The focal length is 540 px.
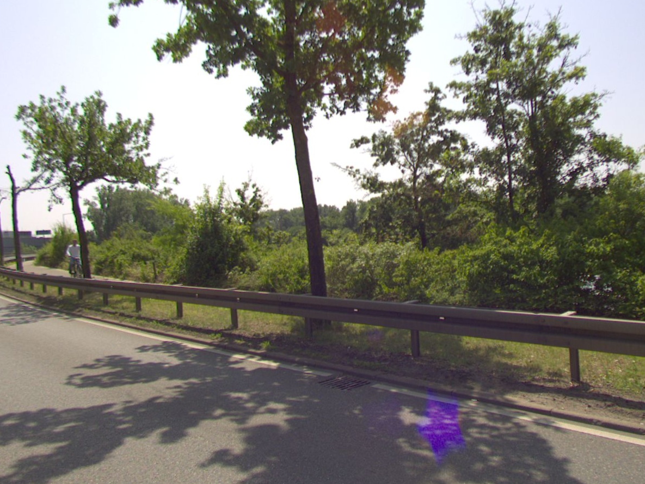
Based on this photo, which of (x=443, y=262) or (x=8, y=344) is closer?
(x=8, y=344)

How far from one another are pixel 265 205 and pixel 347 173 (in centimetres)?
462

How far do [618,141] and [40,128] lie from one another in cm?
1528

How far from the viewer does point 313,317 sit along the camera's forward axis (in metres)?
7.44

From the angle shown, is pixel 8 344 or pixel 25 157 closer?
pixel 8 344

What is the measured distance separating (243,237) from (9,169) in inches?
599

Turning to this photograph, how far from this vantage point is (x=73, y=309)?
45.6ft

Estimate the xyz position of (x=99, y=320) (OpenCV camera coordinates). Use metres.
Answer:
(-4.78, 1.64, 12.05)

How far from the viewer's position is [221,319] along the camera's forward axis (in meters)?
11.0

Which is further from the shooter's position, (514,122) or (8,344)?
(514,122)

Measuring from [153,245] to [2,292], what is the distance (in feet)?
20.3

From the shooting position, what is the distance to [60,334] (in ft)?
34.7

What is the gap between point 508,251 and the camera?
982 centimetres

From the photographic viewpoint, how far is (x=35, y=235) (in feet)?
141

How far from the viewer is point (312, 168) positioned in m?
8.91

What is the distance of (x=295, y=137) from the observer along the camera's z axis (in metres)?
8.79

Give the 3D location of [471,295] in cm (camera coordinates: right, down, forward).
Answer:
(284, 99, 1016)

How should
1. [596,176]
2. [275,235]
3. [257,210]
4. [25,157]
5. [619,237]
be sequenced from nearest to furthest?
1. [619,237]
2. [596,176]
3. [25,157]
4. [257,210]
5. [275,235]

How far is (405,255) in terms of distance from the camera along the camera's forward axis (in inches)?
500

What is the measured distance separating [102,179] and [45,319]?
21.7ft

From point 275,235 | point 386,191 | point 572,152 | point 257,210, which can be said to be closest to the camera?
point 572,152

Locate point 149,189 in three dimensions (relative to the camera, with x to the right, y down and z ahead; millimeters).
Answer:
(-5353, -1597, 17264)

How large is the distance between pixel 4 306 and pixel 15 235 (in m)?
11.1
